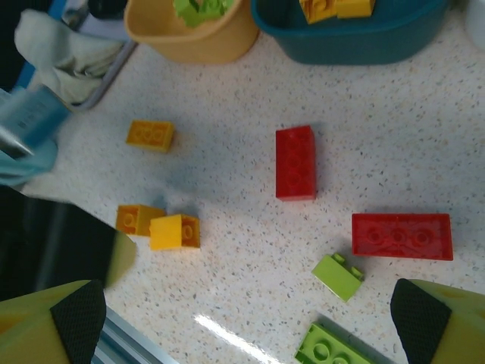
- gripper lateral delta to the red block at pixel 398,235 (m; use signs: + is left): -0.109
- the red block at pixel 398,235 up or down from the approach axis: down
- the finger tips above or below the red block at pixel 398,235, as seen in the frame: below
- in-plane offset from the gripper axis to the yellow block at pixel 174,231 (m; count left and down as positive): +0.069, +0.094
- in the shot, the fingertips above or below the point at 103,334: above
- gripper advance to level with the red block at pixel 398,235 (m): 0.106
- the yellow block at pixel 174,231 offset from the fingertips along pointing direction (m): 0.168
